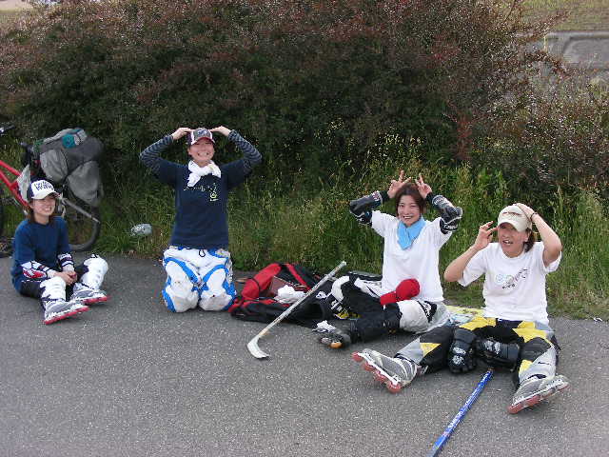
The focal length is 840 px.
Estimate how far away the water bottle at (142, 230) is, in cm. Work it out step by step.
Edge pixels: (130, 229), (152, 229)
Real size ≈ 18.4 cm
Size in the image = 152 - 130 = 22 px
Depth = focal length · real size / size in the image = 840 · 18.4 / 22 = 702.5 cm
